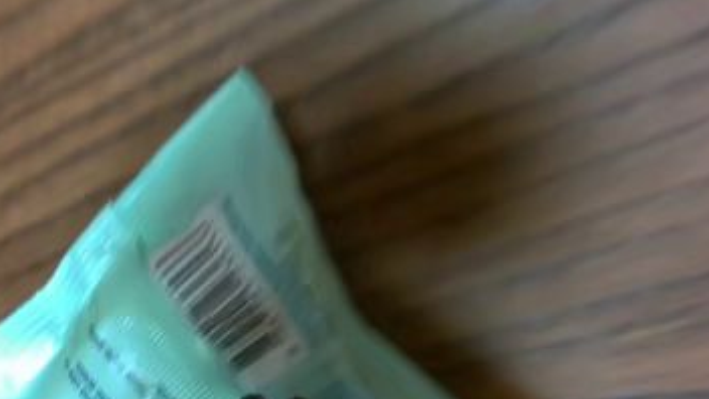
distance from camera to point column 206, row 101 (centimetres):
12.4
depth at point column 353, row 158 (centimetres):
12.5
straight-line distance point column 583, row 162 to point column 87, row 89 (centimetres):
9.6
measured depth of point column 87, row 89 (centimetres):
12.8
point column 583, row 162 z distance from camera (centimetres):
12.1
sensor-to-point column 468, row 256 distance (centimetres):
12.6
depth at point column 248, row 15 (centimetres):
12.2
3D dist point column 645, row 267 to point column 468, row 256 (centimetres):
3.1
